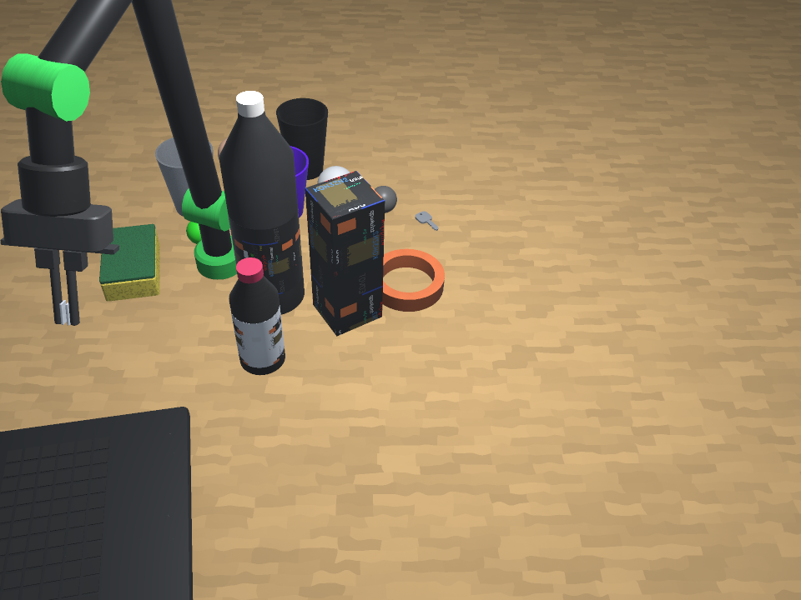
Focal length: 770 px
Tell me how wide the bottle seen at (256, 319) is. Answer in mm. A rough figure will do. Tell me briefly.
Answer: 57 mm
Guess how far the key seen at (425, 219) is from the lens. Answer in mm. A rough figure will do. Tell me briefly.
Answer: Roughly 1206 mm.
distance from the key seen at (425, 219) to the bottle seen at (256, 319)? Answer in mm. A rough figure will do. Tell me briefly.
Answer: ~392 mm
